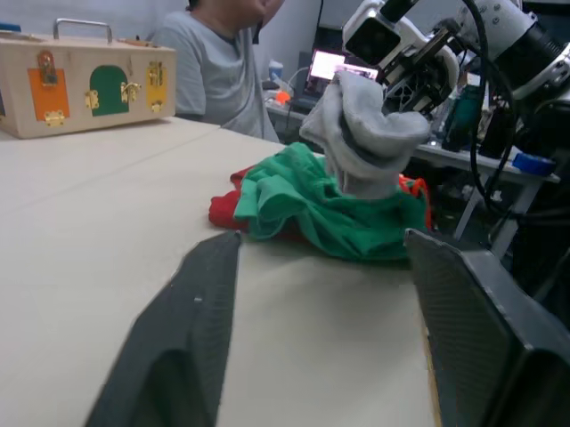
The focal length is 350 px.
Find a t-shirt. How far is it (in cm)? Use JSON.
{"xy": [218, 84], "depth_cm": 89.3}
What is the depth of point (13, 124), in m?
0.488
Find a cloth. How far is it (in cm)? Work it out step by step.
Position in the image: (289, 187)
Endpoints: (241, 182), (425, 225)
Size in pixels = sqrt((425 - 241)^2 + (225 - 182)^2) = 189 px
Actual size: about 19.9 cm
Depth = focal length * actual size / size in pixels = 350 * 19.9 / 189 = 36.9 cm
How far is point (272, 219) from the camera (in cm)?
34.4
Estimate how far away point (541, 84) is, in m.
0.324
